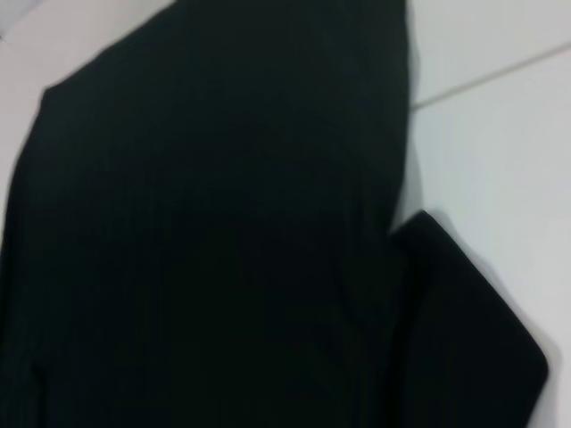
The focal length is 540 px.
how much deeper in the frame is the black shirt located at (222, 233) than the surface at (444, 192)
Use cm. Answer in a sentence.
Answer:
The front-to-back separation from the surface at (444, 192) back to the black shirt located at (222, 233) is 9.3 cm.
Can you tell how far the surface at (447, 36) is from the camera, in cm? Answer in a sentence.
Answer:
The z-distance from the camera to the surface at (447, 36) is 37.3 cm.
So how far away from us is the surface at (342, 331) in this picture, in cm? Answer in a sentence.
Answer:
The surface at (342, 331) is at a depth of 31.2 cm.
Could you check which is nearer to the camera, the surface at (196, 219) or the surface at (458, 325)? Answer in a sentence.
Answer:
In the comparison between the surface at (196, 219) and the surface at (458, 325), the closer to the camera is the surface at (458, 325).
what depth is the surface at (80, 48) at
Use cm. Answer in a sentence.
Answer:
The surface at (80, 48) sits 77.1 cm from the camera.
Quick check: how far is the surface at (458, 325) from the surface at (444, 192), in cm? Answer in a sentence.
Answer:
As the crow flies, the surface at (458, 325) to the surface at (444, 192) is 8.3 cm.
Distance of the surface at (22, 292) from the lens, in cm? Answer in a sentence.
Answer:
The surface at (22, 292) sits 54.7 cm from the camera.
